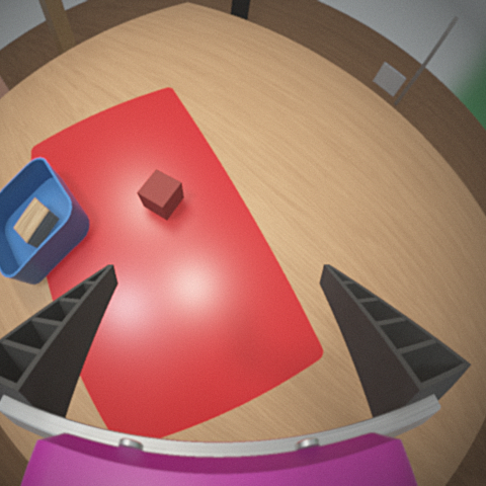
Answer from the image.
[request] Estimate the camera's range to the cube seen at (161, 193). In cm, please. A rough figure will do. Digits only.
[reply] 28
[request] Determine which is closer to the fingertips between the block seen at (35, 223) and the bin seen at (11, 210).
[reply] block
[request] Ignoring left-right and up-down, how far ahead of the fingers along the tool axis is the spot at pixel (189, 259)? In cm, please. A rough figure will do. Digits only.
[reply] 17
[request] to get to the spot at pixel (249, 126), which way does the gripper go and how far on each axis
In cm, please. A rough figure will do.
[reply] right by 5, then up by 7, then forward by 33
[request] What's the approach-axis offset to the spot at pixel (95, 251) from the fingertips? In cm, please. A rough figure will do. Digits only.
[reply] 17
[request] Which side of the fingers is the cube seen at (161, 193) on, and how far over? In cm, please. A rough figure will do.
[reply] left by 7
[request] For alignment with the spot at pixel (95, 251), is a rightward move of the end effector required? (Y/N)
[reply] N
